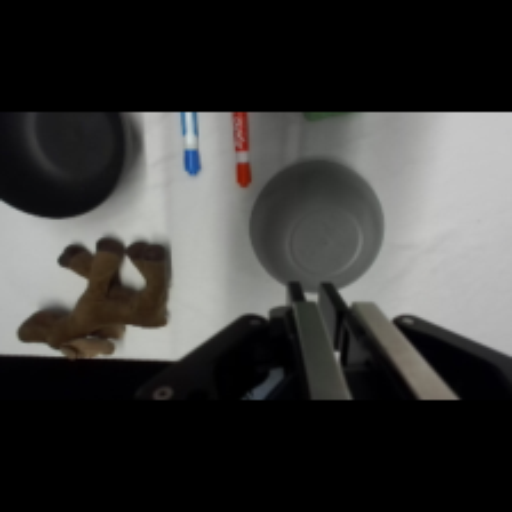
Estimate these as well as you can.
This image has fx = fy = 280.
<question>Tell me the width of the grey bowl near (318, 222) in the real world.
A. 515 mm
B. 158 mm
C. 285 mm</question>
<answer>B.</answer>
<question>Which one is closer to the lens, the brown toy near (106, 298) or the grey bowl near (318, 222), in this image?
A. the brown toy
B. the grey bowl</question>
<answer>B.</answer>
